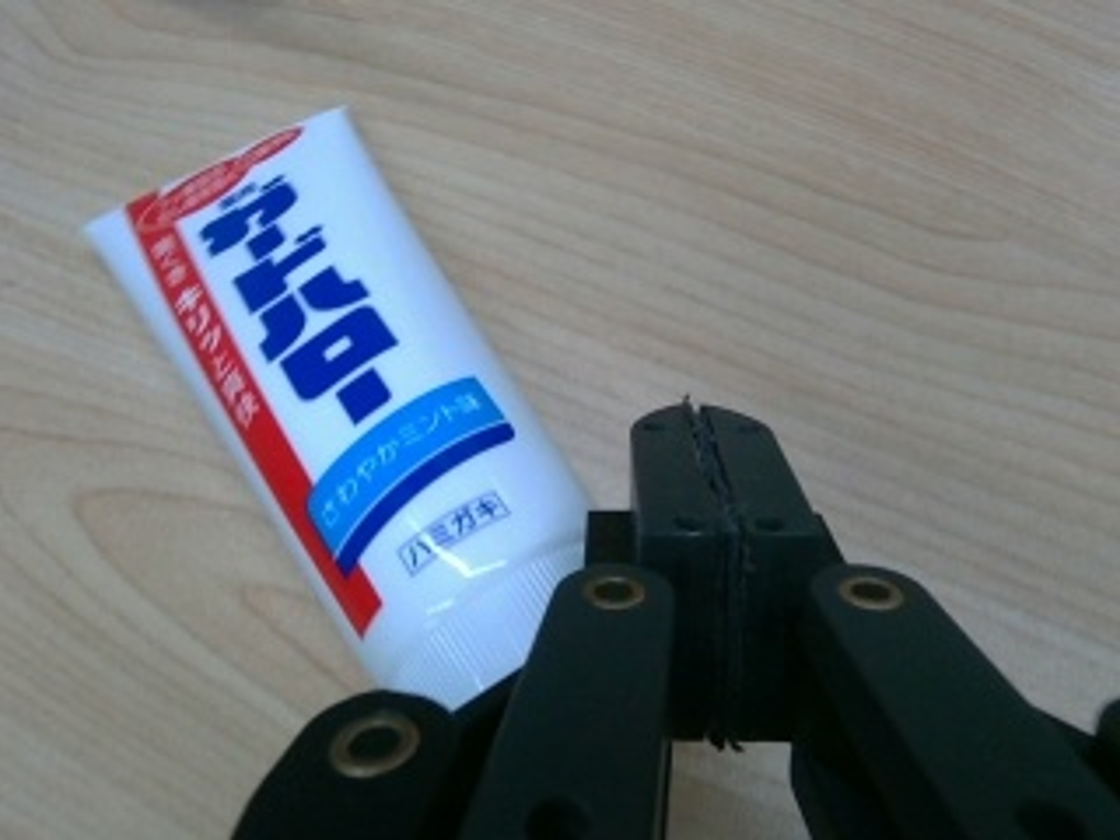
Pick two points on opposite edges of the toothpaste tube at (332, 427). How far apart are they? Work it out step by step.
True span ≈ 4.8 cm
Opposite edges: (250, 480), (478, 336)
Apparent span = √((478 − 250)² + (480 − 336)²) = 270 px
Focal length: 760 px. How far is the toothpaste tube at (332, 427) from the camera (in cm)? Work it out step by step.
Depth = focal length × true span / apparent span = 760 × 4.8 / 270 = 13.5 cm
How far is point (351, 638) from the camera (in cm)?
12.7
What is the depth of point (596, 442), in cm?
14.5
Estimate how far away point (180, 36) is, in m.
0.195
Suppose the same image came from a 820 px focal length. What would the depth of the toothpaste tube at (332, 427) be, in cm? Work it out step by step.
Depth = focal length × true span / apparent span = 820 × 4.8 / 270 = 14.6 cm
